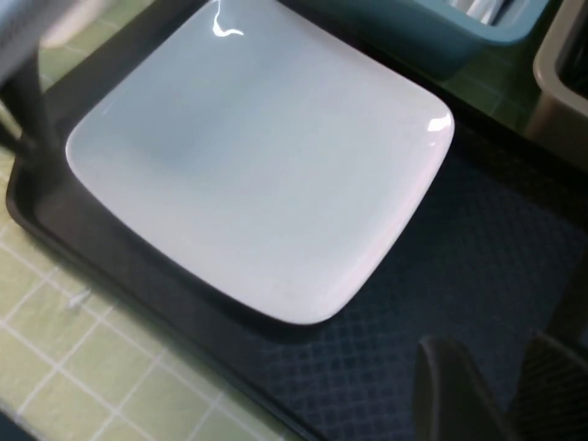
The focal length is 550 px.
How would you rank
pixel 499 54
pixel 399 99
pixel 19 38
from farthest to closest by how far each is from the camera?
1. pixel 499 54
2. pixel 399 99
3. pixel 19 38

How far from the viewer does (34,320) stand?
363mm

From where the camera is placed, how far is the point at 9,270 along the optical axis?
37.5cm

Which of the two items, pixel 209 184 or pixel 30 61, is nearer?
pixel 30 61

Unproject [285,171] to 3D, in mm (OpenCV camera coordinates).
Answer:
(-7, -38, 432)

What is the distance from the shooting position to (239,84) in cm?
46.1

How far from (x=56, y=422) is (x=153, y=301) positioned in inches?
3.65

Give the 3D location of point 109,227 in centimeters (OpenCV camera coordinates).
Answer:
(-13.1, 0.5, 39.4)

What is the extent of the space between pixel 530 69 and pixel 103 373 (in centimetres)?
44.9

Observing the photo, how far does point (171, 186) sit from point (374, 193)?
6.10 inches

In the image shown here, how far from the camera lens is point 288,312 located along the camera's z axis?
1.211ft

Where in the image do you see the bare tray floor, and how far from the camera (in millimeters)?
(468, 245), 429 millimeters

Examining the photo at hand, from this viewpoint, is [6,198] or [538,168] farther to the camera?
[538,168]

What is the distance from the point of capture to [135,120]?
42.8 cm

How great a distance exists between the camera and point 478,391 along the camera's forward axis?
0.288 ft

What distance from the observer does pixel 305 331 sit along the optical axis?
382 mm

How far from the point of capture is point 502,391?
384 millimetres

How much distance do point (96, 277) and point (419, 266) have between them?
0.756ft
